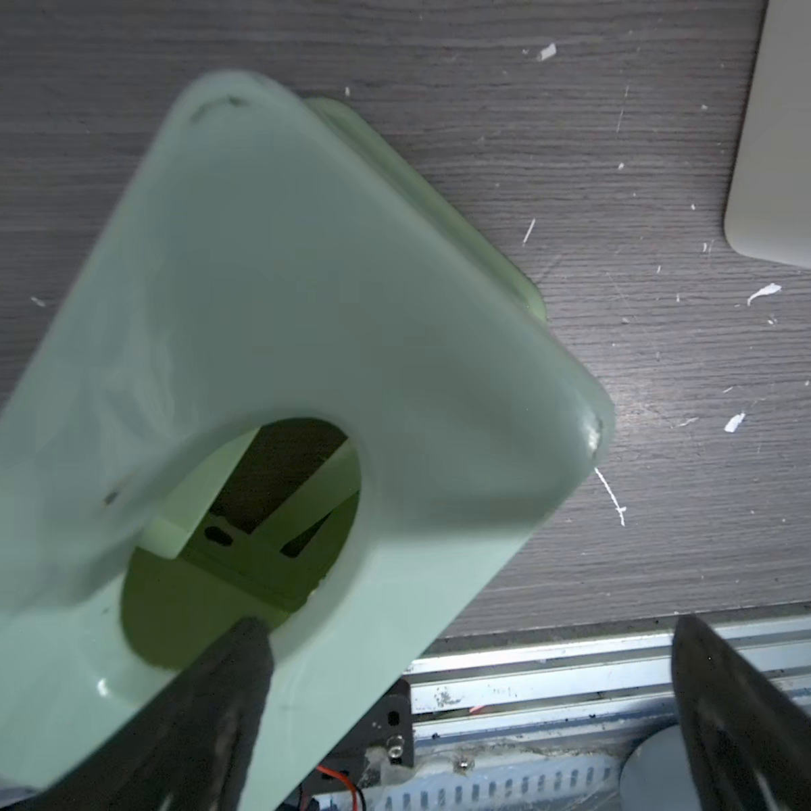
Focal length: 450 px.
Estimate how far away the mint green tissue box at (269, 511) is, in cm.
9.2
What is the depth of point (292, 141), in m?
0.075
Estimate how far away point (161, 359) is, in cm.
8.5
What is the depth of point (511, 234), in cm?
18.0
